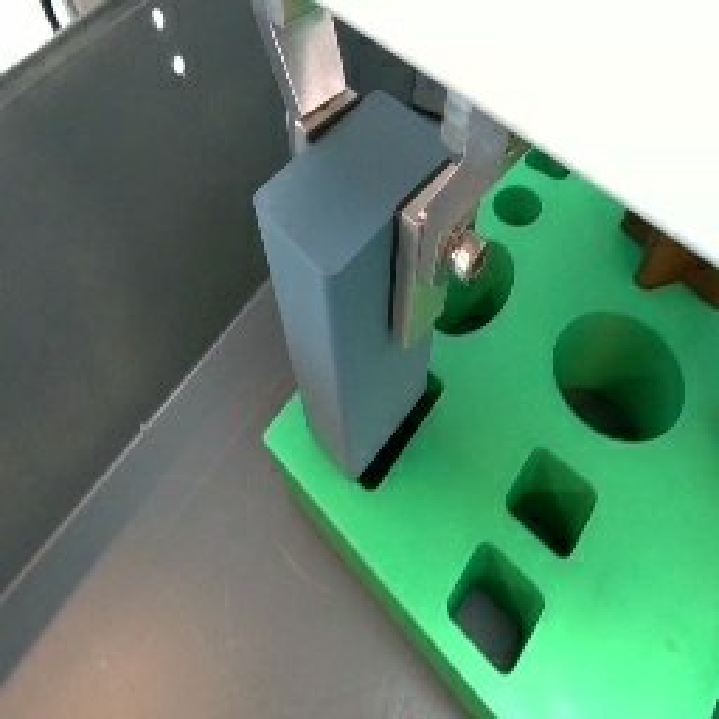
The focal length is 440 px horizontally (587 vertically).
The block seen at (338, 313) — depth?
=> About 4.5 inches.
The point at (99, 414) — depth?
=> About 10.1 inches.
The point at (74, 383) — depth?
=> About 9.6 inches.
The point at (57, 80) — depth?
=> About 8.4 inches.
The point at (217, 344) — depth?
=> About 11.8 inches.
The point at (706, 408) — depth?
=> About 7.0 inches.
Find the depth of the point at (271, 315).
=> Estimated at 12.0 inches.
